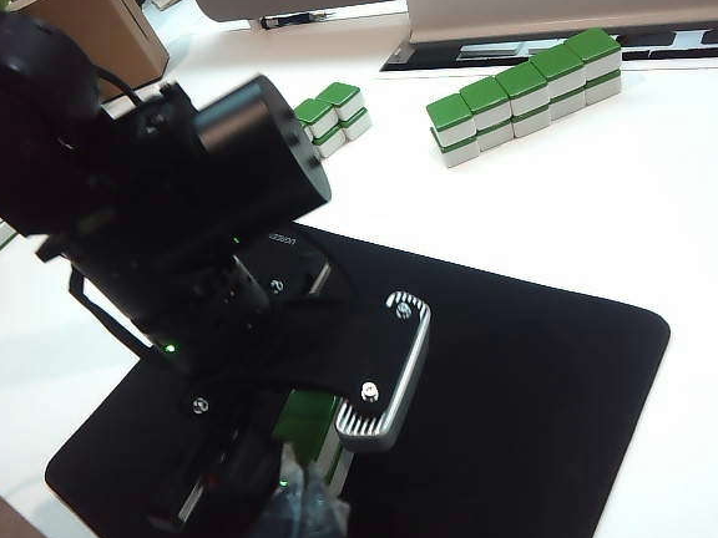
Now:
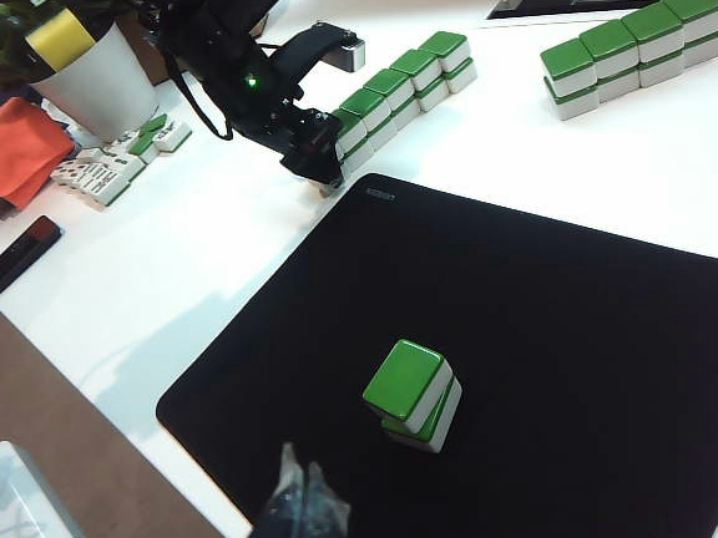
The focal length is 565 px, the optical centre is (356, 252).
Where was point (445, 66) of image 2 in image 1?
[341, 115]
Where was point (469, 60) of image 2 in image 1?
[363, 110]
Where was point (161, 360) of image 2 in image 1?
[50, 420]
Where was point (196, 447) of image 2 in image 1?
[88, 512]
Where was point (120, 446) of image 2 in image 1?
[11, 514]
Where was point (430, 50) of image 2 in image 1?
[327, 100]
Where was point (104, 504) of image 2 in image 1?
out of view
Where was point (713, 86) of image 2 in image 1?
[576, 137]
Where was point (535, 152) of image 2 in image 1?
[425, 197]
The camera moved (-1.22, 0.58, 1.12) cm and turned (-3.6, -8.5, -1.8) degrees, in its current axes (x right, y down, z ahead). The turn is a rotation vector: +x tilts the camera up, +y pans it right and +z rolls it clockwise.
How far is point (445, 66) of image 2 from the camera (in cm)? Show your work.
In image 1: (341, 115)
Lens distortion: small
Without the rotation = (341, 115) rotated by (3.6, 8.5, 1.8) degrees = (431, 76)
Disparity in x = 431 - 445 = -14 px
Pixels from centre = 431 - 356 = 75 px
Depth = (focal length × move right - pixels from centre × move ahead) / disparity = (565 × (-1.22) - 75 × 1.12) / (-14) = (-689.3 - 84) / (-14) = -773.3 / (-14) = 55.2 cm
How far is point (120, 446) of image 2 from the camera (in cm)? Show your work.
In image 1: (11, 514)
Lens distortion: small
Without the rotation = (11, 514) rotated by (3.6, 8.5, 1.8) degrees = (117, 446)
Disparity in x = 117 - 120 = -3 px, too small to triangulate
Depth by eye ≈ 138.3 cm
